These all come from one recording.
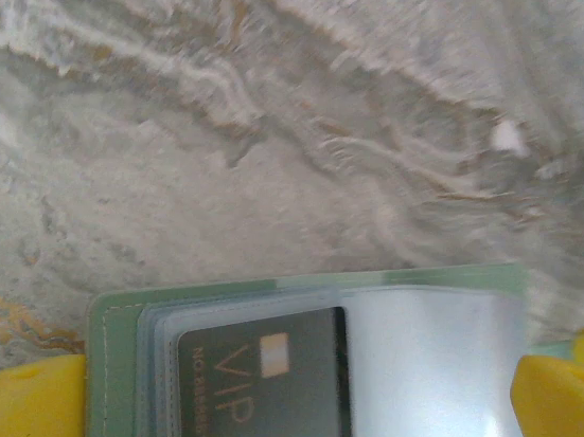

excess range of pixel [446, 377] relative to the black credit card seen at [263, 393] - 35 mm
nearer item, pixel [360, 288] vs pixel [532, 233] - pixel [360, 288]
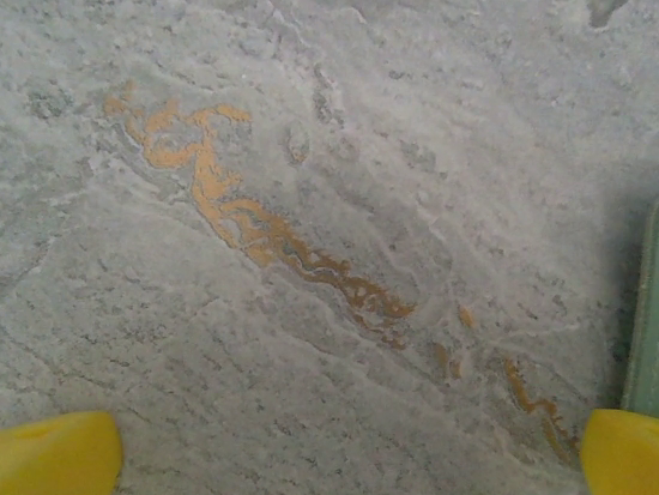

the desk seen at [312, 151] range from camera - 91 mm
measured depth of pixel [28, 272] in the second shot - 92 mm
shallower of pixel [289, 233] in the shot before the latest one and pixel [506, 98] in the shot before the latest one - pixel [289, 233] in the shot before the latest one
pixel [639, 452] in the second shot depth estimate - 74 mm
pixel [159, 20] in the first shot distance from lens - 135 mm
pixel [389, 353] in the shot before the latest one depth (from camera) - 131 mm
